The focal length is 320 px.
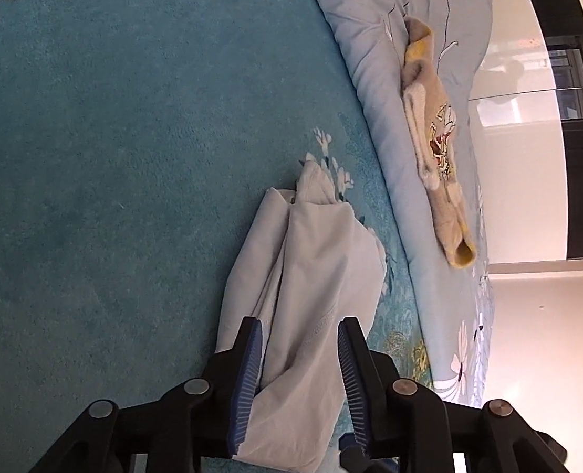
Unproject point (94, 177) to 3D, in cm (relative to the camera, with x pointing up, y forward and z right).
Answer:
(3.3, 15.3, -10.9)

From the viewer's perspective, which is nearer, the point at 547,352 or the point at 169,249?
the point at 169,249

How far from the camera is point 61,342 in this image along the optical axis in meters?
0.129

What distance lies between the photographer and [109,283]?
0.157 metres

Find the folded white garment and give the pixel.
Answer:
[312, 291]

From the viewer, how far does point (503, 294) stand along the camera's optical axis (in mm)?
2943

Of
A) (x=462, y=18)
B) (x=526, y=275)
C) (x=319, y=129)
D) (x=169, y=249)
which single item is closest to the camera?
(x=169, y=249)

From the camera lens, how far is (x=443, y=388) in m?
0.625

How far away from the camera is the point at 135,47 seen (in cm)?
17.0

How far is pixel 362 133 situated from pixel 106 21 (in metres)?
0.354

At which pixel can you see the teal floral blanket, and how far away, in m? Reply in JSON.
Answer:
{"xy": [55, 144], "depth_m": 0.133}

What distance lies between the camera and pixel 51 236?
0.131 metres

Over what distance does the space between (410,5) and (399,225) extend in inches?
19.44

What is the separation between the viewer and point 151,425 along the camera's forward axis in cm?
6.7

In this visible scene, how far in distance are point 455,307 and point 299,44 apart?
0.605 meters

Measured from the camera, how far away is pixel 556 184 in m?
1.342

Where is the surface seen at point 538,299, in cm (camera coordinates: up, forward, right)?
(-66.4, 262.6, 260.5)

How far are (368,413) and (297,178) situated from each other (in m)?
0.252

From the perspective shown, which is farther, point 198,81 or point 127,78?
point 198,81
